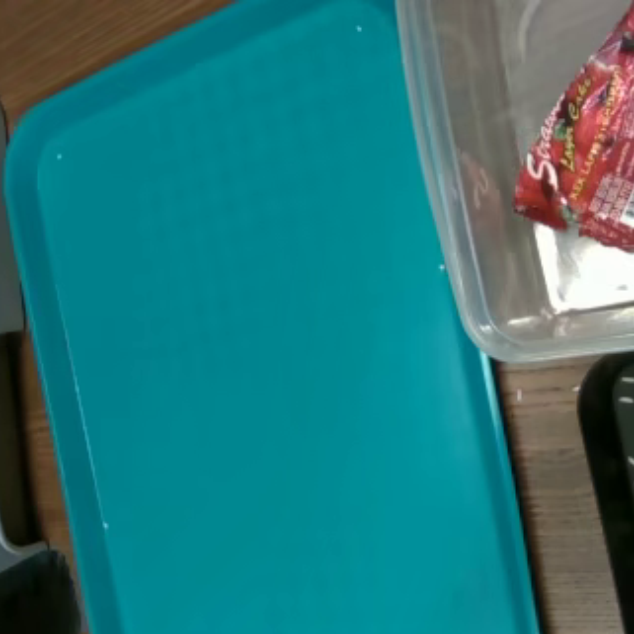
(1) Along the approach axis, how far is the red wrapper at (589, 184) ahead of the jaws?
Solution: 20.6 cm
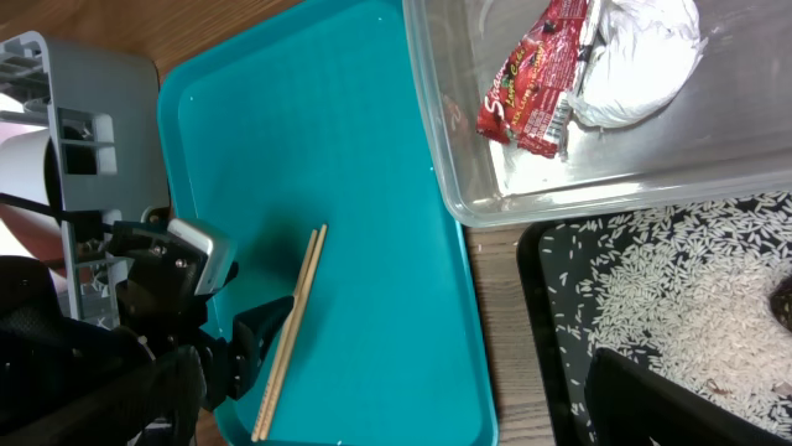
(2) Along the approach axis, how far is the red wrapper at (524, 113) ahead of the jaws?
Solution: 20.6 cm
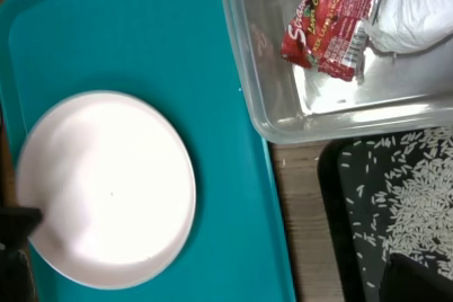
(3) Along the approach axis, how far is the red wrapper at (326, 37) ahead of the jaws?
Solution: 20.6 cm
